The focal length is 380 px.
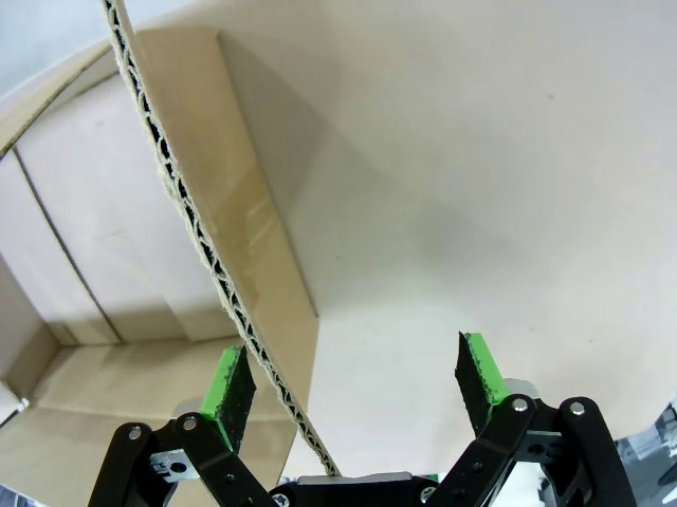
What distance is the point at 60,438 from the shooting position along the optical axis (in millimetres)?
244

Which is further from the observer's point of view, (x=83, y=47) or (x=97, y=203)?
(x=97, y=203)

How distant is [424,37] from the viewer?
0.660 ft

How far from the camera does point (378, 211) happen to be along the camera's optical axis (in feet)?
0.881

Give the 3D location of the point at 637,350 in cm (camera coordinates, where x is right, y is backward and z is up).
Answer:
(33.1, -33.1, -9.8)

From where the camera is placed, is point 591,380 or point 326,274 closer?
point 326,274

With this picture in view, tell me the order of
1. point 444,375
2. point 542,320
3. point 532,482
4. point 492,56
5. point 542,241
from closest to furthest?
point 492,56 < point 542,241 < point 542,320 < point 444,375 < point 532,482

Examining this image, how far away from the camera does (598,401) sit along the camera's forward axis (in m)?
0.382

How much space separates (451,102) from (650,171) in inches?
6.91

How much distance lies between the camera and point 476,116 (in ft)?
0.740

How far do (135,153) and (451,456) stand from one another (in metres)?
0.496

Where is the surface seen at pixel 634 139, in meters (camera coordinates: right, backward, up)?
(0.218, -0.217, 0.091)

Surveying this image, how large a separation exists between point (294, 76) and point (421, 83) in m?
0.079

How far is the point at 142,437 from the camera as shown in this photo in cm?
9.0

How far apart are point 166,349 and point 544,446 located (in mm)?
342

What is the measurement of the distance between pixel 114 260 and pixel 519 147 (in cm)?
34.1

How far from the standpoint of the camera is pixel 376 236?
0.917 ft

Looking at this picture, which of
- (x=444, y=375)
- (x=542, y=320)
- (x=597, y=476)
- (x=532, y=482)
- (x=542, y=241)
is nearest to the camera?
(x=597, y=476)

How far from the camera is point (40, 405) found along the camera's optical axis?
307 mm

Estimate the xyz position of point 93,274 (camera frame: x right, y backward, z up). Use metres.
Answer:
(-0.237, -0.320, -0.011)

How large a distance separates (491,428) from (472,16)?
0.723 feet

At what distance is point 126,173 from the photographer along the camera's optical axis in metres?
0.258

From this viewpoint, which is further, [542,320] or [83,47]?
[542,320]
